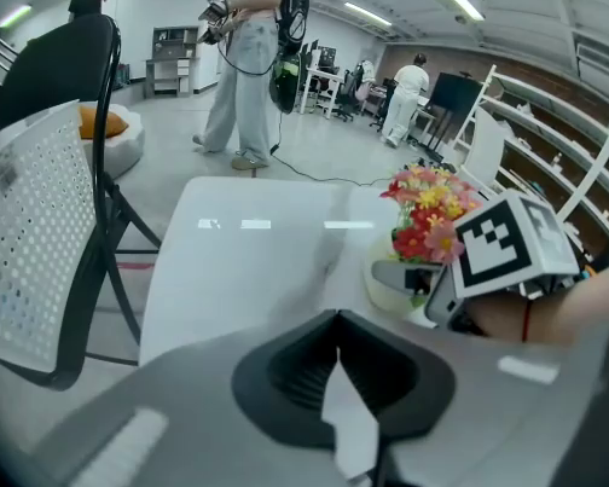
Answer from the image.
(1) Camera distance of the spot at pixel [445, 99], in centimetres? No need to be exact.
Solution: 217
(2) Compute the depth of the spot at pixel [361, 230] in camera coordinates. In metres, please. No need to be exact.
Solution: 0.35
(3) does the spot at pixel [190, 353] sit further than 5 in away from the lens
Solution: Yes
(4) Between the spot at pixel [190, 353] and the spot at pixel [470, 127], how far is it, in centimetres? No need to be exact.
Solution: 415
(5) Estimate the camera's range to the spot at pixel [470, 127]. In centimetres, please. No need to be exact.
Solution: 201
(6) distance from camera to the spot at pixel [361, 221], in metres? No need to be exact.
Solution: 0.37
